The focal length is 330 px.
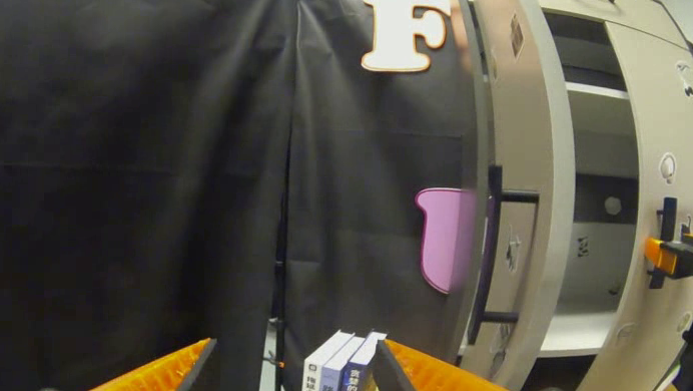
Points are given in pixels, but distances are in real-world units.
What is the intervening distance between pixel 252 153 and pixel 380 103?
1.164 ft

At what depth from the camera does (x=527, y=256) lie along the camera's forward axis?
209 millimetres

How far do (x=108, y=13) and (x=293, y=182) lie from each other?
60.6cm

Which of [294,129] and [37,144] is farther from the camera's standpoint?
[294,129]

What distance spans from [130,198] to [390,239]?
1.977 ft

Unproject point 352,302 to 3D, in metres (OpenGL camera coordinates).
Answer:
(0.021, -0.328, -0.826)

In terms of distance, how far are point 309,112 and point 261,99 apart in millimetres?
153

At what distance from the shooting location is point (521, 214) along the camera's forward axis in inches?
9.56

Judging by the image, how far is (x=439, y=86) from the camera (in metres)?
0.729

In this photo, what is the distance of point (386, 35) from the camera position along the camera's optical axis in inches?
29.69

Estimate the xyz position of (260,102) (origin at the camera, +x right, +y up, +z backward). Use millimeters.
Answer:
(-188, 240, -677)

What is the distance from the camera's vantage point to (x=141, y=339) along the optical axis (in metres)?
0.408

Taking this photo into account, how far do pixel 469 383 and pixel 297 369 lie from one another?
939 mm

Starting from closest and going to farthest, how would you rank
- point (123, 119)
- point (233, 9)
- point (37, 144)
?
point (37, 144) < point (123, 119) < point (233, 9)

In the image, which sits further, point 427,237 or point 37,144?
point 427,237

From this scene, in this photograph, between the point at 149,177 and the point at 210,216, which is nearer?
the point at 149,177

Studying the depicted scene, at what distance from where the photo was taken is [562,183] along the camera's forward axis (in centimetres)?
16.2

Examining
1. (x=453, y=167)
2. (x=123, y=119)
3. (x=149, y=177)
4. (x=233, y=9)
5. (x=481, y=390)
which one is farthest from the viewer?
(x=453, y=167)

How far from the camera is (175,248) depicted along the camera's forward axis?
48.6 cm

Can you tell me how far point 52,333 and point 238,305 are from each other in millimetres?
446

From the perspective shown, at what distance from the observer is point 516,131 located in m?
0.268

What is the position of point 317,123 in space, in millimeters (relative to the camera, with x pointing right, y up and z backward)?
(-70, 209, -801)

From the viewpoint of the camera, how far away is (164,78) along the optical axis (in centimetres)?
41.7
